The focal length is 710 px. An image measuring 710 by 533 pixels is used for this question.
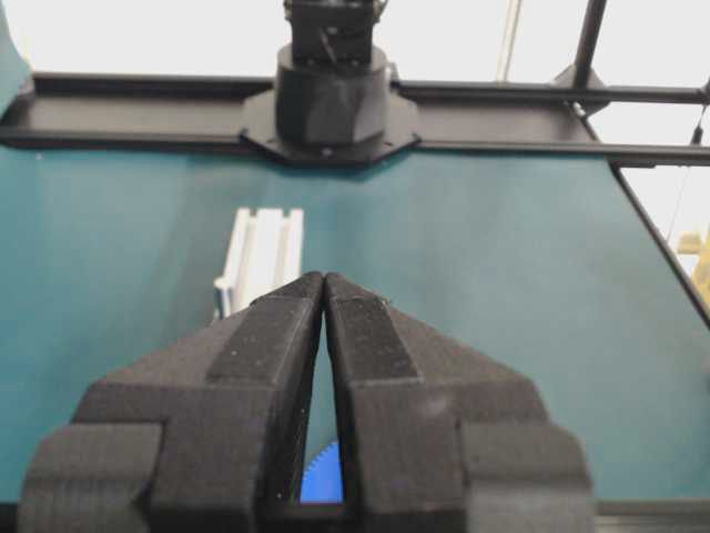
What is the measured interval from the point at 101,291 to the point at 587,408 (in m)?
0.391

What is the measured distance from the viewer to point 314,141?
0.791 metres

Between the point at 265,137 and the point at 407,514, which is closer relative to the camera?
the point at 407,514

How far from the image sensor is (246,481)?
0.082 m

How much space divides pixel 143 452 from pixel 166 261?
0.560m

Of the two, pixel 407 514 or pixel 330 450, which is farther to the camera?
pixel 330 450

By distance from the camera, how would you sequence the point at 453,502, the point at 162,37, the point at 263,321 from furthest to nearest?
the point at 162,37, the point at 263,321, the point at 453,502

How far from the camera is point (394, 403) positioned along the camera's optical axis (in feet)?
0.300

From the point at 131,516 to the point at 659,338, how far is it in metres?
0.547

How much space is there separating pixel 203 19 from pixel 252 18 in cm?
9.4

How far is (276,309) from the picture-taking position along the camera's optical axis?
0.131 meters

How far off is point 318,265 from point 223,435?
53.9 centimetres

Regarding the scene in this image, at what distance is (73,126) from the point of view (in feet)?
2.871

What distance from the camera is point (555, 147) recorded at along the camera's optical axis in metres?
0.829

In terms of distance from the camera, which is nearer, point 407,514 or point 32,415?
point 407,514

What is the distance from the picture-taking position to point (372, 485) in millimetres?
84

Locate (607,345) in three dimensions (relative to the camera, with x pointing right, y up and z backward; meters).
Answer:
(0.204, -0.065, -0.542)

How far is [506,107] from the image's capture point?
0.947m

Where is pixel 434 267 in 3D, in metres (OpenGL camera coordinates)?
(0.083, -0.005, -0.628)

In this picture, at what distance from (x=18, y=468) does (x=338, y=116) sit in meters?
0.486

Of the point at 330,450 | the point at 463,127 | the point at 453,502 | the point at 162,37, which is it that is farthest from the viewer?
the point at 162,37

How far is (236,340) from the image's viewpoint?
114mm

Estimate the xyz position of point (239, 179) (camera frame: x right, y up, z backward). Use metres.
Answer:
(-0.112, 0.089, -0.771)
